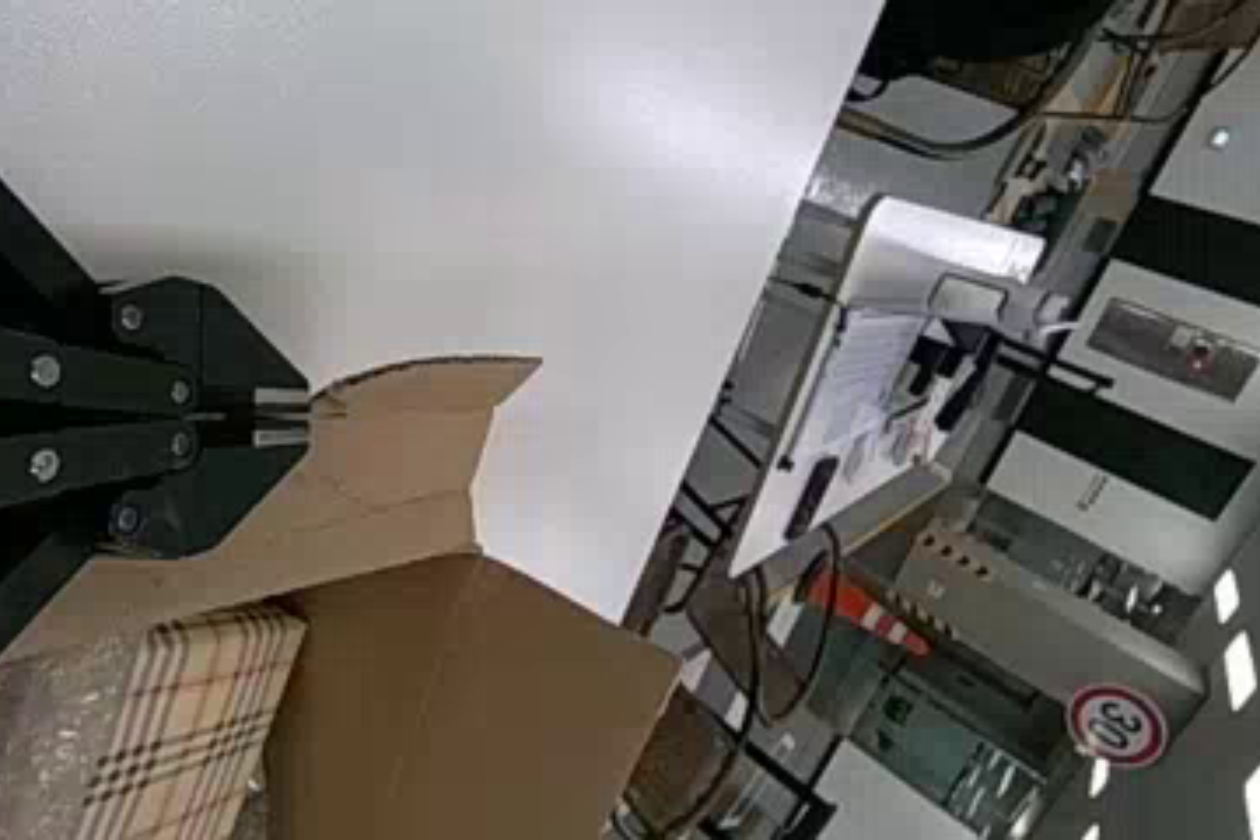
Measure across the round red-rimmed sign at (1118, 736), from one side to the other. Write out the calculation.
True size ~ 42.7 cm
Edge pixels: (1118, 687), (1118, 764)
Size in pixels = 764 - 687 = 77 px
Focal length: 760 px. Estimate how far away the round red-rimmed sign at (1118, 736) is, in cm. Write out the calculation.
Depth = focal length * true size / size in pixels = 760 * 42.7 / 77 = 421.5 cm
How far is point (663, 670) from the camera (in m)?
0.242
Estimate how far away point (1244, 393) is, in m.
7.697
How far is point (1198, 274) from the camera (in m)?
7.812
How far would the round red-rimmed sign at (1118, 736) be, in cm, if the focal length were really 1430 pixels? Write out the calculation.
Depth = focal length * true size / size in pixels = 1430 * 42.7 / 77 = 793.0 cm
